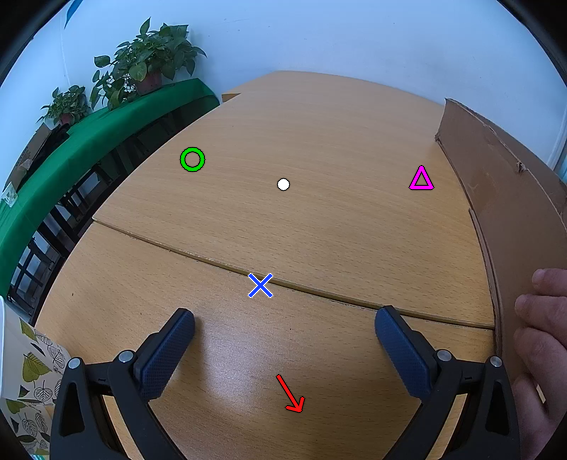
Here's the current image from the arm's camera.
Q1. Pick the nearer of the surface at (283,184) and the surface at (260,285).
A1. The surface at (260,285)

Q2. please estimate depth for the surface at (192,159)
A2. 204mm

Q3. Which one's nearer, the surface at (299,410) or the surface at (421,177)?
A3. The surface at (299,410)

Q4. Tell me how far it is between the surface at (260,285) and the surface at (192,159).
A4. 164mm

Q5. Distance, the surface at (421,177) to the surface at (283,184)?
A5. 145mm

